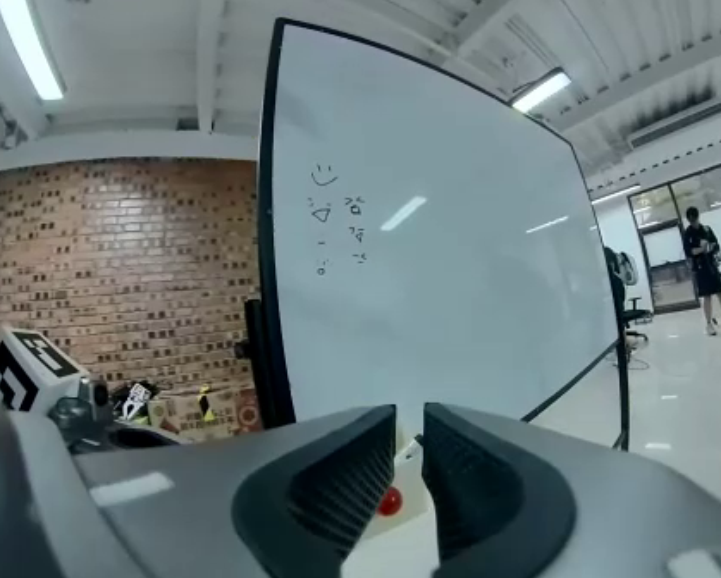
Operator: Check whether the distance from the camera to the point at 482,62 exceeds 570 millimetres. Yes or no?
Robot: Yes.
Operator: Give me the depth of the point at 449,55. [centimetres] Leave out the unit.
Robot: 118.1
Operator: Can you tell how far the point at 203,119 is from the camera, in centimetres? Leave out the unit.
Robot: 159.5
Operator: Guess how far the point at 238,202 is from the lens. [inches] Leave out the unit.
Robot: 68.7
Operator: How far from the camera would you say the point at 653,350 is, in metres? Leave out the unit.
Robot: 1.775
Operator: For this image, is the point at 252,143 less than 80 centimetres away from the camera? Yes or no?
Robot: No.
